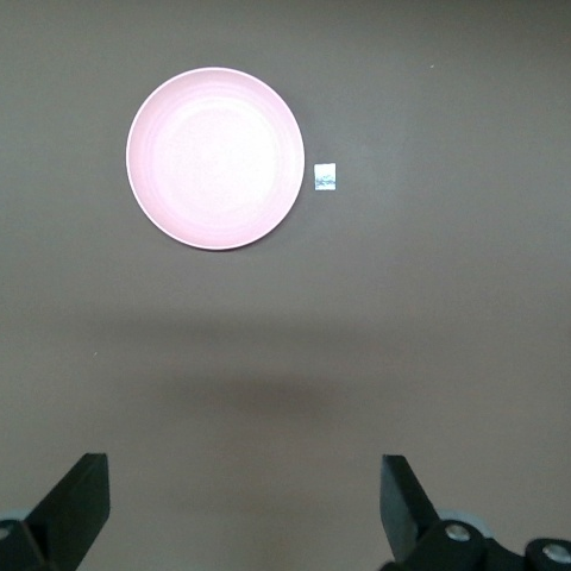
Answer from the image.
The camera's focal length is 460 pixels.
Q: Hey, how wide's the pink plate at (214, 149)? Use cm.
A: Around 19.7cm across.
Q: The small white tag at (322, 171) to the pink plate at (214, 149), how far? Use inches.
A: Straight line: 5.0in.
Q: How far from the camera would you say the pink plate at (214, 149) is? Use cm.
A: It's roughly 52.7cm from the lens.
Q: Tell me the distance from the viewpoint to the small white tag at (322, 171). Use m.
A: It's about 0.537m away.
